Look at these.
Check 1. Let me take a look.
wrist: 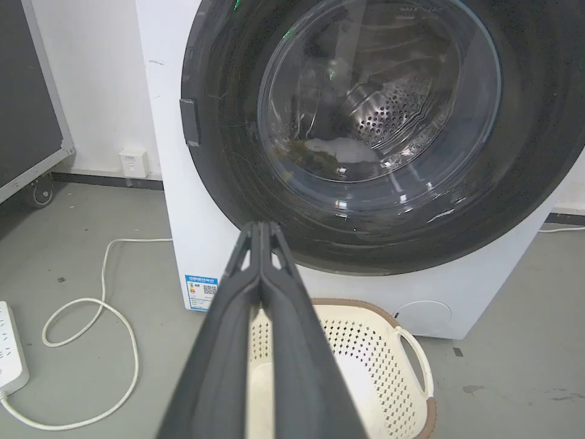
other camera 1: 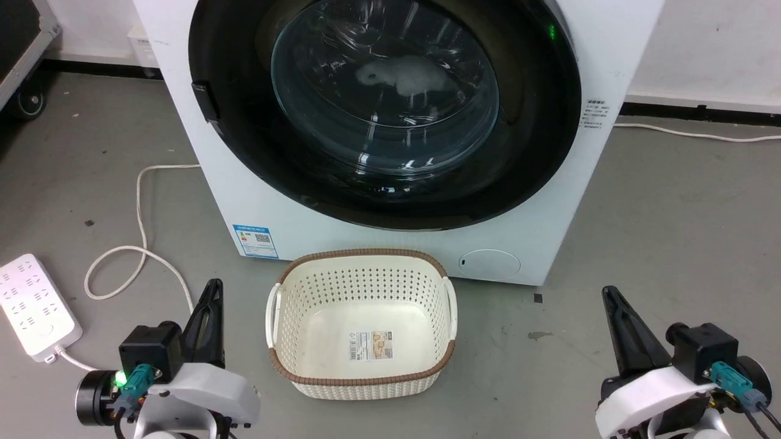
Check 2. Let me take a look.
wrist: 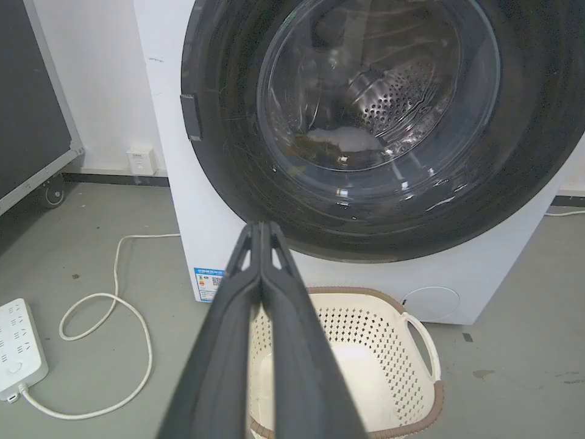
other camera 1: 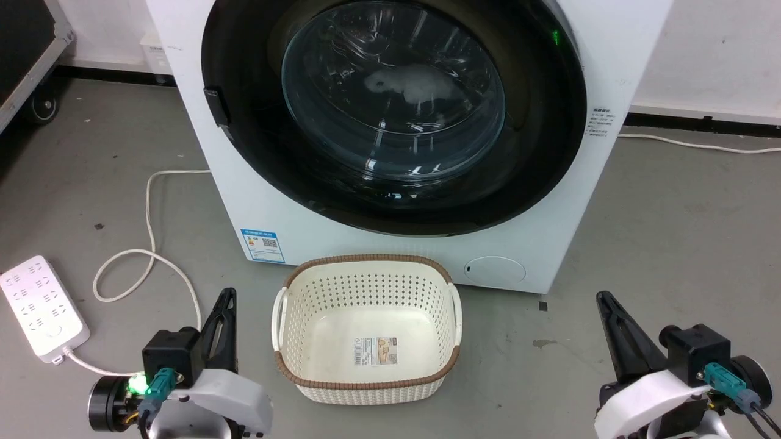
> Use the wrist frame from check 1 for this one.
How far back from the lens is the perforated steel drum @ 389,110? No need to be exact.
0.43 m
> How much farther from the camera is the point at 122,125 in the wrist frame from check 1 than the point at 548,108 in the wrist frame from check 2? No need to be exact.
0.65 m
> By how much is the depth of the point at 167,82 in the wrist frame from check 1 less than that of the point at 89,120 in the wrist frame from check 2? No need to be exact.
0.64 m
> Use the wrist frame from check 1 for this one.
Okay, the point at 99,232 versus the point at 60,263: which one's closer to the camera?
the point at 60,263
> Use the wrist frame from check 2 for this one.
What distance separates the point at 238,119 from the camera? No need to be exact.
0.41 m
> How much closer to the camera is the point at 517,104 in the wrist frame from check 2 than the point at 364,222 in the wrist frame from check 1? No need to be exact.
0.11 m
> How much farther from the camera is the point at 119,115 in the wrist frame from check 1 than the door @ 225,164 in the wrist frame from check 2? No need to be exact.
0.55 m
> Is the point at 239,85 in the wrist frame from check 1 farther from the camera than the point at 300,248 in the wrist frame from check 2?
no
